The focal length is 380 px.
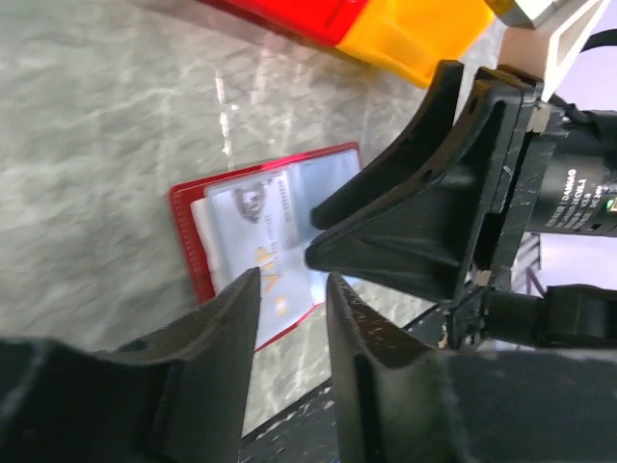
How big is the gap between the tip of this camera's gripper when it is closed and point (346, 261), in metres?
0.06

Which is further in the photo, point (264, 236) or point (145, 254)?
point (264, 236)

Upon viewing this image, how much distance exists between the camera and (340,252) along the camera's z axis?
0.644ft

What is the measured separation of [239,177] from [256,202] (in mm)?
17

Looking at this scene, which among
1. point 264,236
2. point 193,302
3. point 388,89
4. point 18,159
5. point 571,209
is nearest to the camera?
point 18,159

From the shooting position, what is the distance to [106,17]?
0.534 feet

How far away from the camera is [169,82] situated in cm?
18.4

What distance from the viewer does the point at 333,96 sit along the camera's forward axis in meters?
0.27

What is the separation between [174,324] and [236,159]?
0.14 meters

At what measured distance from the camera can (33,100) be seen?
0.15 meters

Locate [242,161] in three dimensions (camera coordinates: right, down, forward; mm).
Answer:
(-37, -42, 217)

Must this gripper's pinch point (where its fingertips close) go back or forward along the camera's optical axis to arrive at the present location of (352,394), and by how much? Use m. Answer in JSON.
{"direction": "back", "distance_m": 0.081}

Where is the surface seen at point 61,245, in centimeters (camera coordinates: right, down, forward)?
(-10.2, 0.5, 15.5)

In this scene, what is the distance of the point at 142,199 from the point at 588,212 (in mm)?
206

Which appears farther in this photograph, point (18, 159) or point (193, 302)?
point (193, 302)

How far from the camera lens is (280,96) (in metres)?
0.23

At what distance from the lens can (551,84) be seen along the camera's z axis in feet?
0.50

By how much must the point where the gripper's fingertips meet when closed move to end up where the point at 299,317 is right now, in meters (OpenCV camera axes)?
(0.001, 0.037, 0.099)

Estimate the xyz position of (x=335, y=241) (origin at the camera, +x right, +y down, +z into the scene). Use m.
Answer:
(0.014, 0.004, 0.194)

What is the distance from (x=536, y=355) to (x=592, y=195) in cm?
17.0

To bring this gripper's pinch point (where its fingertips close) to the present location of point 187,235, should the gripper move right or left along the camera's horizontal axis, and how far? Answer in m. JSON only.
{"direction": "left", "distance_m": 0.056}

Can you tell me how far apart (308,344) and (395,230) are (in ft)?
0.40

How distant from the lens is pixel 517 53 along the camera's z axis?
16.5 centimetres

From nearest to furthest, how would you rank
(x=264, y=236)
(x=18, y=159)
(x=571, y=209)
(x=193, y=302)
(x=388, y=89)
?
1. (x=18, y=159)
2. (x=571, y=209)
3. (x=193, y=302)
4. (x=264, y=236)
5. (x=388, y=89)

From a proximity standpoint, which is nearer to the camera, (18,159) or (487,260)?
(18,159)

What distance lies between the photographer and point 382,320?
94mm

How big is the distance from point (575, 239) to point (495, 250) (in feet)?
1.98
